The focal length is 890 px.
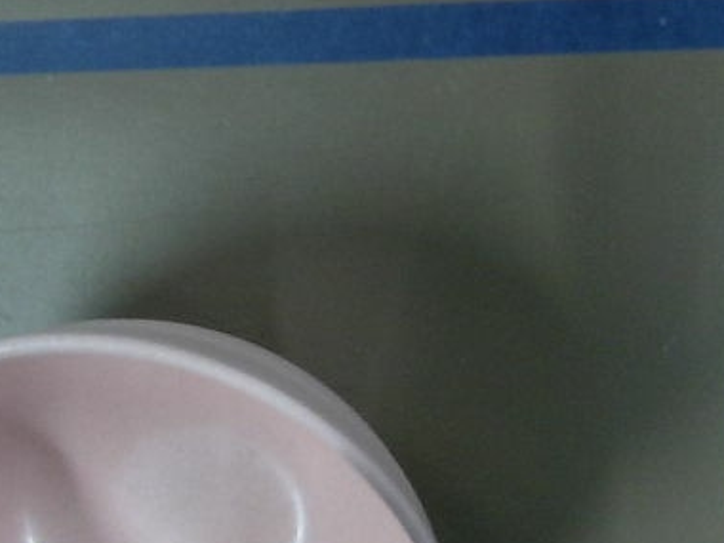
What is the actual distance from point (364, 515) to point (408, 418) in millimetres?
25

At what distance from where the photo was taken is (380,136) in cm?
17.7

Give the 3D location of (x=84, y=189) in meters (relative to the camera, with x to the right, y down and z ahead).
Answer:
(-0.057, -0.017, 0.184)

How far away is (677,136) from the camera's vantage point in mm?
173

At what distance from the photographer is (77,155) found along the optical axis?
183mm

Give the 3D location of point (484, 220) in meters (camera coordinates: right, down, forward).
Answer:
(0.025, -0.010, 0.180)

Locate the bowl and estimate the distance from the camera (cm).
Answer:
(29, 538), 17.9 cm

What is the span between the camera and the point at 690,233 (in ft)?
0.58

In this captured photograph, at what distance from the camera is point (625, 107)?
0.17 meters

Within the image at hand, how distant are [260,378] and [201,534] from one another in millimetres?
68

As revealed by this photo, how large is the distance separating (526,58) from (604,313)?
0.05 metres

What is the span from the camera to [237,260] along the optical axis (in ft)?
0.61

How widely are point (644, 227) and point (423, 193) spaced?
45mm

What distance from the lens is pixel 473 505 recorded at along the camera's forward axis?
19.6 cm

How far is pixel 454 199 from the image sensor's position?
179 millimetres
